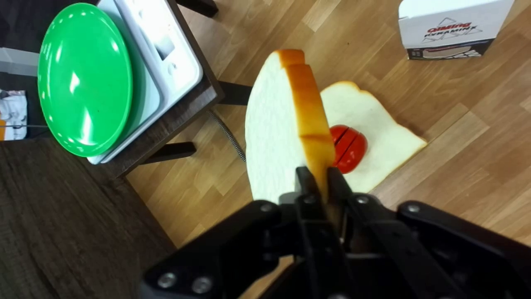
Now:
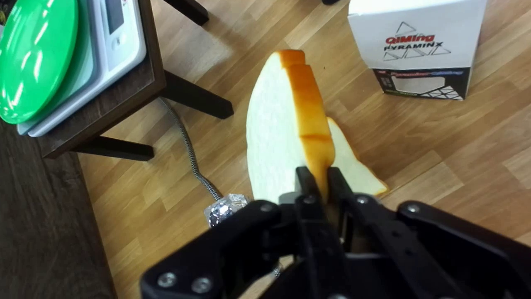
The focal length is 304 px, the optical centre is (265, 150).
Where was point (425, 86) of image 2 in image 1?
[451, 52]
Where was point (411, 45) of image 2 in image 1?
[449, 31]
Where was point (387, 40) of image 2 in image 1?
[429, 30]
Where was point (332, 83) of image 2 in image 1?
[358, 57]
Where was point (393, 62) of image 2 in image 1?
[429, 43]
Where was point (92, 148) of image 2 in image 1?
[149, 158]
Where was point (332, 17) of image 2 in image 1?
out of view
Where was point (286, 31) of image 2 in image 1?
[303, 12]
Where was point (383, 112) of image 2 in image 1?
[411, 76]
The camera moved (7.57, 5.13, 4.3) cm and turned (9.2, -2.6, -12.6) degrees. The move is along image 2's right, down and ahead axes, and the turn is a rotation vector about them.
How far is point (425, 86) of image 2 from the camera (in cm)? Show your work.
Match in image 1: (451, 52)
Lens distortion: small
Corrected for the turn = (451, 52) rotated by (-9.2, 2.6, 12.6) degrees = (477, 145)
Shift in y = 145 − 86 = 59 px
Pixels from centre = 145 − 150 = -5 px
Depth = (focal length × move down − pixels from centre × move ahead) / shift = (304 × 5.13 − (-5) × 4.3) / 59 = (1559.52 − (-21.5)) / 59 = 1581.02 / 59 = 26.8 cm
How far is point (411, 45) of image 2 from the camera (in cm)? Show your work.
Match in image 1: (449, 31)
Lens distortion: small
Corrected for the turn = (449, 31) rotated by (-9.2, 2.6, 12.6) degrees = (477, 125)
Shift in y = 125 − 45 = 80 px
Pixels from centre = 125 − 150 = -25 px
Depth = (focal length × move down − pixels from centre × move ahead) / shift = (304 × 5.13 − (-25) × 4.3) / 80 = (1559.52 − (-107.5)) / 80 = 1667.02 / 80 = 20.8 cm
